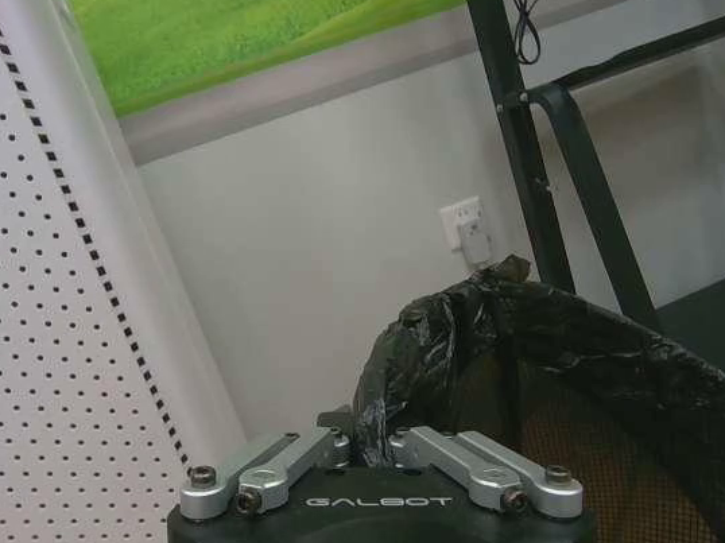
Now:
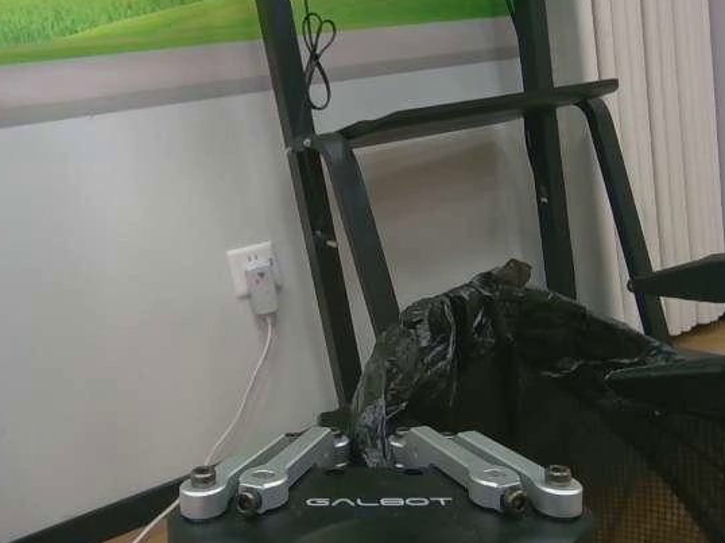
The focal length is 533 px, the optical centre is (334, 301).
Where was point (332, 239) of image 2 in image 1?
[548, 184]
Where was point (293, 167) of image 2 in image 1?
[504, 123]
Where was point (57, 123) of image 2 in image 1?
[295, 114]
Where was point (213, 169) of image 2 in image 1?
[423, 135]
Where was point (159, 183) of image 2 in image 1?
[379, 155]
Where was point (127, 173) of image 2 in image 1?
[352, 149]
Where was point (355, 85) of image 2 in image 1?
[547, 34]
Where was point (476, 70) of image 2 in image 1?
out of view
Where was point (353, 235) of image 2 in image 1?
[578, 174]
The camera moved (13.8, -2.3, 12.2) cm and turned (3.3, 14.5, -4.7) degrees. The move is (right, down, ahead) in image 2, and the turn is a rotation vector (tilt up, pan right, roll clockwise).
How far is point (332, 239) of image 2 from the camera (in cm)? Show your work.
Match in image 1: (548, 184)
Lens distortion: small
Without the rotation = (548, 184) rotated by (-3.3, -14.5, 4.7) degrees = (409, 234)
Shift in x = 409 - 332 = 77 px
Pixels from centre = 409 - 334 = 75 px
Depth = (focal length × move right - pixels from centre × move ahead) / shift = (533 × 13.8 - 75 × 12.2) / 77 = (7355.4 - 915) / 77 = 6440.4 / 77 = 83.6 cm
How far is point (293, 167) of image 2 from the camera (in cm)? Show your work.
Match in image 1: (504, 123)
Lens distortion: small
Without the rotation = (504, 123) rotated by (-3.3, -14.5, 4.7) degrees = (374, 172)
Shift in x = 374 - 293 = 81 px
Pixels from centre = 374 - 334 = 40 px
Depth = (focal length × move right - pixels from centre × move ahead) / shift = (533 × 13.8 - 40 × 12.2) / 81 = (7355.4 - 488) / 81 = 6867.4 / 81 = 84.8 cm
